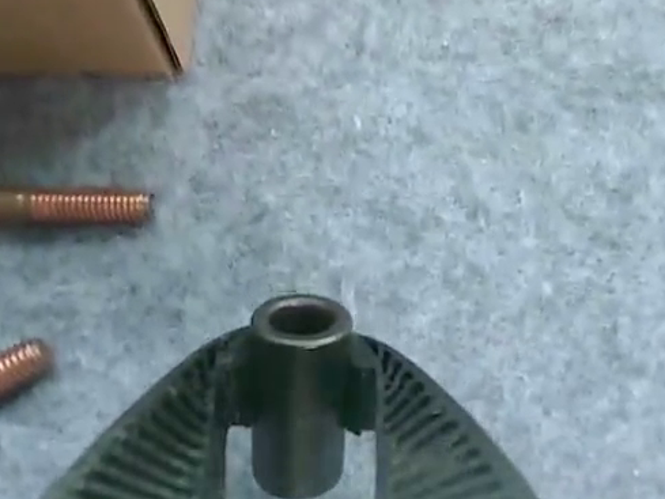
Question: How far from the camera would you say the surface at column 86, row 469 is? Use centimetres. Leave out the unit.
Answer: 8.6

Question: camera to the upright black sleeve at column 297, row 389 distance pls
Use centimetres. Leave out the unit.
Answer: 10.6

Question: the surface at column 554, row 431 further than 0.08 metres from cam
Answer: yes

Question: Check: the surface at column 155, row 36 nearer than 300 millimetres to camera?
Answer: yes

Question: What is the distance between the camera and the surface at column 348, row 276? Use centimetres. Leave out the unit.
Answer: 14.6

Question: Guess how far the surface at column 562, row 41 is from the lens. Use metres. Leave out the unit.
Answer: 0.161

